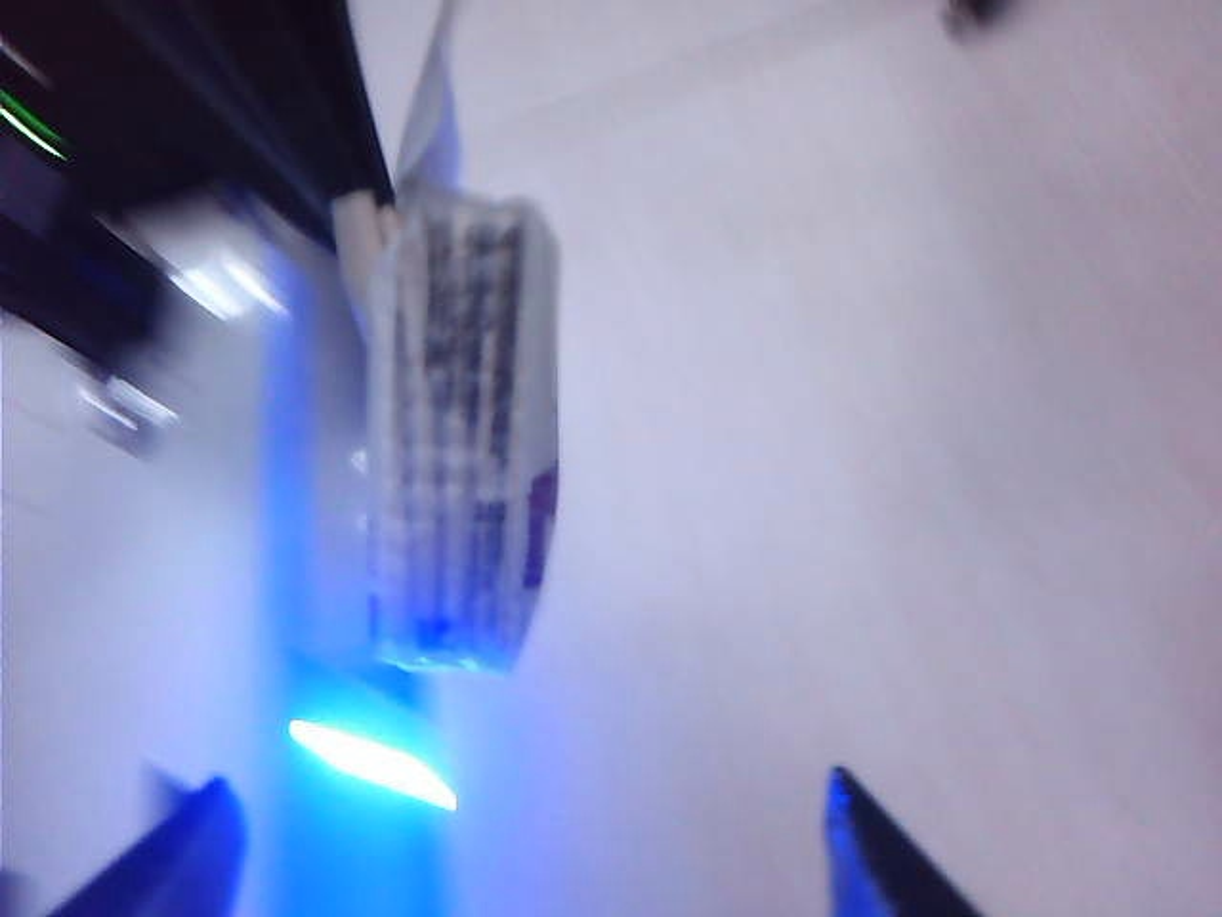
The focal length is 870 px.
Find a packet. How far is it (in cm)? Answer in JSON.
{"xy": [461, 440], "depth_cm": 13.2}
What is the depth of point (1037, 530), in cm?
31.0
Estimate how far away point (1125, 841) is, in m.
0.268
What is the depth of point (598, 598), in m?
0.345
